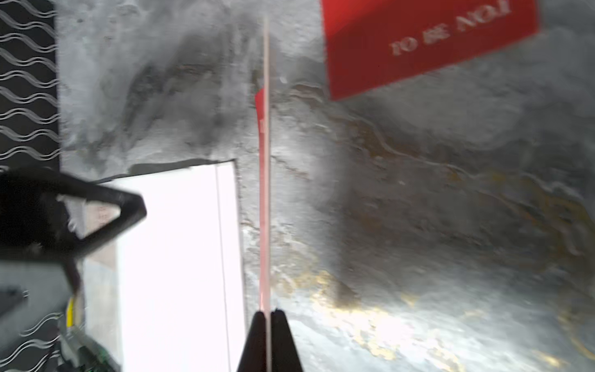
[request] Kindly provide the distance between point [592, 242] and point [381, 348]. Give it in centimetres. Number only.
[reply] 10.3
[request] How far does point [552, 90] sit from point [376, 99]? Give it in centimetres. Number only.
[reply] 6.9
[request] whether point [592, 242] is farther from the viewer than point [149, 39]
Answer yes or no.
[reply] No
